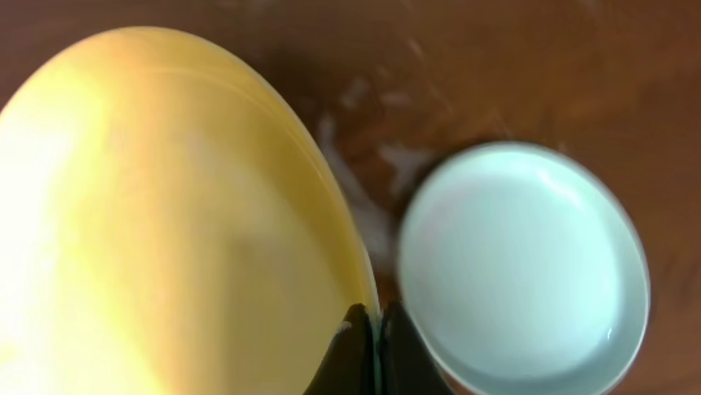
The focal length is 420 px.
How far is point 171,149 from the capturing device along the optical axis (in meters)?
0.135

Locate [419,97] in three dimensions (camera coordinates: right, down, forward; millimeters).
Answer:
(60, -87, 362)

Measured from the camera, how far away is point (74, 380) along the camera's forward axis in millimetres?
143

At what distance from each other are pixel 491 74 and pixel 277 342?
0.338 metres

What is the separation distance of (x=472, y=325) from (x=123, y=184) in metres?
0.255

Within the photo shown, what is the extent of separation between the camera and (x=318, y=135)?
336mm

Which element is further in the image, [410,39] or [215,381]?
[410,39]

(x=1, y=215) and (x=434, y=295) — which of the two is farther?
(x=434, y=295)

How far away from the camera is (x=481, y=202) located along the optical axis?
335mm

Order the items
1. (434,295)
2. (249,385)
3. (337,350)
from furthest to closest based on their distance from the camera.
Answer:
1. (434,295)
2. (249,385)
3. (337,350)

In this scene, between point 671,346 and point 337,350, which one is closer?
point 337,350

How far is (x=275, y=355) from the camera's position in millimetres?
126

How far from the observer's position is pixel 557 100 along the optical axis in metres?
0.386

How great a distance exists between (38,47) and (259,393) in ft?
1.097

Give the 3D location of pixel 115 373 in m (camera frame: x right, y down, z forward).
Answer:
(-0.076, 0.057, 0.140)

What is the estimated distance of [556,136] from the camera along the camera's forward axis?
373 millimetres

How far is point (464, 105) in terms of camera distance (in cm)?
36.7

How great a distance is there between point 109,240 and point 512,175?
297mm

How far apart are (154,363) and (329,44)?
0.971 ft

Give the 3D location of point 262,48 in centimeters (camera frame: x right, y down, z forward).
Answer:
(-7.4, -12.5, 35.2)

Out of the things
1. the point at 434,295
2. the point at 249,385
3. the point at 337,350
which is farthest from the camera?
the point at 434,295

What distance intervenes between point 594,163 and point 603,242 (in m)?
0.076

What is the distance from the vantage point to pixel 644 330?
31.3 cm
